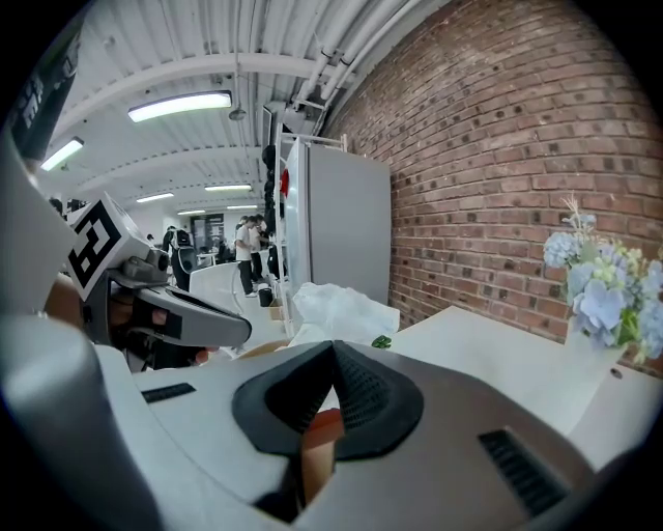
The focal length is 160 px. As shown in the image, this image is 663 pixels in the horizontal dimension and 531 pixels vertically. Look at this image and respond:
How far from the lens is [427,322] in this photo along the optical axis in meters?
0.522

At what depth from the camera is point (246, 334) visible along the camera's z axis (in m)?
0.131

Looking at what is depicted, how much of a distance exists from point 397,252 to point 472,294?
50.1 centimetres

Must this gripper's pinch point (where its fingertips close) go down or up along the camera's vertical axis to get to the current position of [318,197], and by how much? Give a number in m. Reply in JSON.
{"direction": "up", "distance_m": 0.358}

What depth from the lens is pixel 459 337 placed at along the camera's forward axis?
0.401m

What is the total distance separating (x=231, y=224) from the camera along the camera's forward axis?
12.769ft

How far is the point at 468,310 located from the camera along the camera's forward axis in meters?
0.552

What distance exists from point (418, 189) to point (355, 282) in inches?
24.48

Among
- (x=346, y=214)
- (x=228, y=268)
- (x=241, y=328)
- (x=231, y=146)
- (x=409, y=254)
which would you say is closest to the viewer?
(x=241, y=328)

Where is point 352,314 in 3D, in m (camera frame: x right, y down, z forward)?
(0.016, 0.042, 0.126)

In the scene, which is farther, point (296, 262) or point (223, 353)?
point (223, 353)

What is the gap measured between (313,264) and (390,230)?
1.663ft

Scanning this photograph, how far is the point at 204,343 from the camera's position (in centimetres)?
9.9

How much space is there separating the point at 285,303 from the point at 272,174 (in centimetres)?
106.5

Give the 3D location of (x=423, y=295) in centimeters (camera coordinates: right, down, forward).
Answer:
(49.9, 17.2, 79.0)

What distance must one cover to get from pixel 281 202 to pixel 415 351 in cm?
128.2

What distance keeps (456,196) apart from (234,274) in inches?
63.64

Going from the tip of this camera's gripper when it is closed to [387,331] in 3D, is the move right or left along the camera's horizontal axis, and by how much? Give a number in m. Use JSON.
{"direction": "right", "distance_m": 0.054}

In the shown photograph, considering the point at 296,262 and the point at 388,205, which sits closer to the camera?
the point at 296,262

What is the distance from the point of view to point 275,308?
62.85 inches

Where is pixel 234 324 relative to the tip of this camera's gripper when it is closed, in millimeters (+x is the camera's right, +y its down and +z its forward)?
(-81, 1, 15)

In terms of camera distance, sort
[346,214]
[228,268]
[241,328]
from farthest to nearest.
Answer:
[228,268], [346,214], [241,328]

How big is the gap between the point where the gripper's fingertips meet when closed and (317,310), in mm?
29

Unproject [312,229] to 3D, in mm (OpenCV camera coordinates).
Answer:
(-94, -156, 696)

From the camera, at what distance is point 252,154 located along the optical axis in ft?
8.592

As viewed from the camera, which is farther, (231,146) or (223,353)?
(231,146)

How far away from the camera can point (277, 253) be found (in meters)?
1.189
